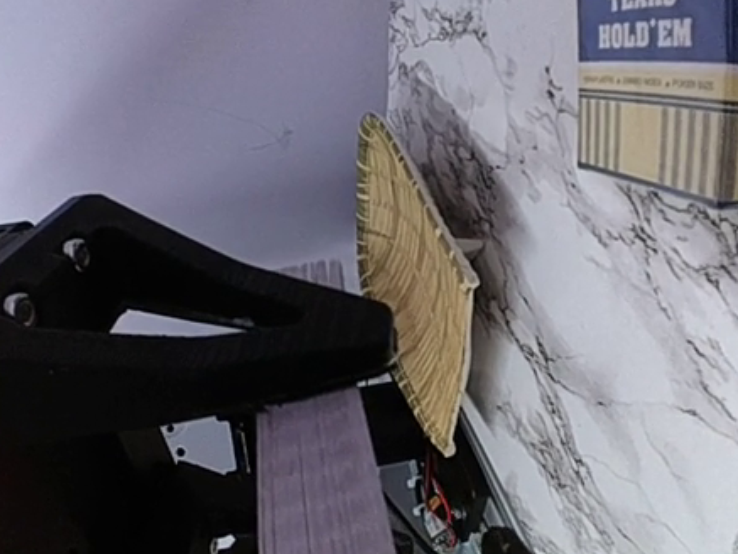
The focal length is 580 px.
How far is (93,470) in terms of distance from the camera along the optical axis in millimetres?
121

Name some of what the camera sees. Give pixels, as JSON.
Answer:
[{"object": "woven straw mat", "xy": [417, 286]}]

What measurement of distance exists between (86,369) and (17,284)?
0.085 feet

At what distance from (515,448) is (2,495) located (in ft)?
0.834

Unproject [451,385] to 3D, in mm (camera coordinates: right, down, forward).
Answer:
(45, 59, 309)

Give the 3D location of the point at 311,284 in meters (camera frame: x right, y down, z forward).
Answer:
(-0.011, 0.001, 0.108)

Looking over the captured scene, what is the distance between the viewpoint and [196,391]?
0.087 m

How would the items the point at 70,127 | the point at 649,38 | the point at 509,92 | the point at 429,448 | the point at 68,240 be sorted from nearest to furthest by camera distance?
1. the point at 68,240
2. the point at 649,38
3. the point at 509,92
4. the point at 429,448
5. the point at 70,127

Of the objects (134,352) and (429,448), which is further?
(429,448)

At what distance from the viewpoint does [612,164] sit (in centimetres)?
15.6

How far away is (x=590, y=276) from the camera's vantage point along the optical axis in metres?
0.210

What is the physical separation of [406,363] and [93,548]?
28.6 centimetres

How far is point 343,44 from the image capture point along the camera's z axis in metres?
0.476

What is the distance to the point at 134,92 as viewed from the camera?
460mm

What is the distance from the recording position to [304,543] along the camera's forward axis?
69 mm

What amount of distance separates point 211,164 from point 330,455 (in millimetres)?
471

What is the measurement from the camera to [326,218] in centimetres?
56.8

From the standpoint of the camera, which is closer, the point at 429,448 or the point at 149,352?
the point at 149,352
